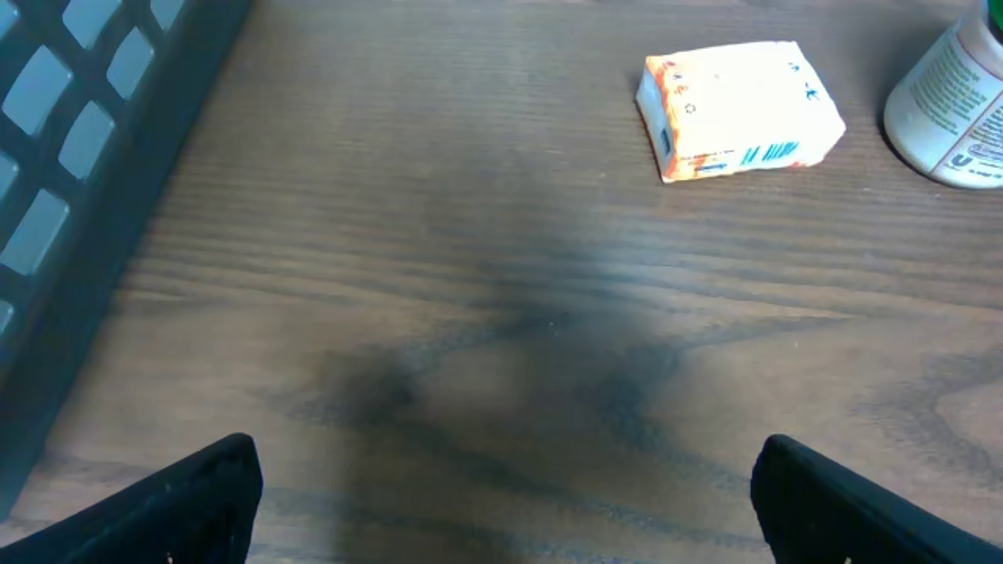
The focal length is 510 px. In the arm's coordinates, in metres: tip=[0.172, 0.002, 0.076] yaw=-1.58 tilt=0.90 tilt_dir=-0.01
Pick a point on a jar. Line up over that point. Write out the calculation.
Jar: at (955, 110)
Where the gripper would land: (500, 490)
Gap right in the image ≈ 0.175 m
Gap up in the image ≈ 0.136 m
Image right, in the arm's axes = (cos(yaw), sin(yaw)) = (cos(-1.58), sin(-1.58)) = (-0.009, -1.000)
Image up, in the arm's axes = (-sin(yaw), cos(yaw)) = (1.000, -0.009)
Move = gap right × image right + gap up × image up = 0.175 × (-0.009, -1.000) + 0.136 × (1.000, -0.009) = (0.134, -0.176) m
New position = tip + move = (0.172, 0.002) + (0.134, -0.176) = (0.306, -0.174) m
Distance to move = √(0.134² + (-0.176)²) = 0.221 m
Already lined up (within 0.02 m)? 0.221 ≥ 0.02, so no
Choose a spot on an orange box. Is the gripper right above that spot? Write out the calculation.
Orange box: at (737, 110)
Where the gripper would land: (500, 490)
Gap right in the image ≈ 0.096 m
Gap up in the image ≈ 0.144 m
Image right, in the arm's axes = (cos(yaw), sin(yaw)) = (cos(-1.58), sin(-1.58)) = (-0.009, -1.000)
Image up, in the arm's axes = (-sin(yaw), cos(yaw)) = (1.000, -0.009)
Move = gap right × image right + gap up × image up = 0.096 × (-0.009, -1.000) + 0.144 × (1.000, -0.009) = (0.143, -0.097) m
New position = tip + move = (0.172, 0.002) + (0.143, -0.097) = (0.315, -0.095) m
Distance to move = √(0.143² + (-0.097)²) = 0.173 m
Lined up (within 0.02 m)? 0.173 ≥ 0.02, so no
